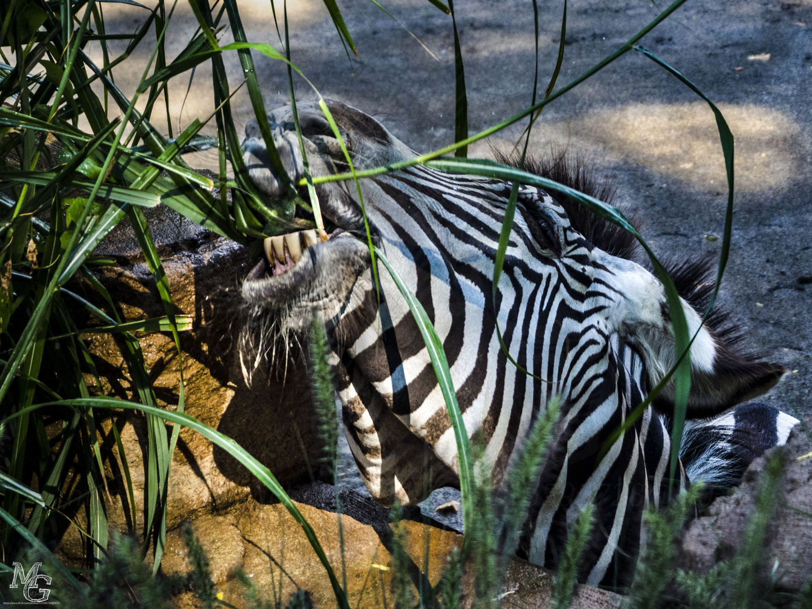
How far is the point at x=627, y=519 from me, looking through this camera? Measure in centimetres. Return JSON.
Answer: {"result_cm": 118.1}
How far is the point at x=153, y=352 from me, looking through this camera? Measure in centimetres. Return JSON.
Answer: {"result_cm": 134.7}
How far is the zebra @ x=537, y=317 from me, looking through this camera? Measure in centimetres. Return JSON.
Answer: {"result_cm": 110.4}
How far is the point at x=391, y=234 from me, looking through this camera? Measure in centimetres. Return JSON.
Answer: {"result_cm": 103.4}
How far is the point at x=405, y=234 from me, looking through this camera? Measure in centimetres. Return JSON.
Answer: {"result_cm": 104.3}
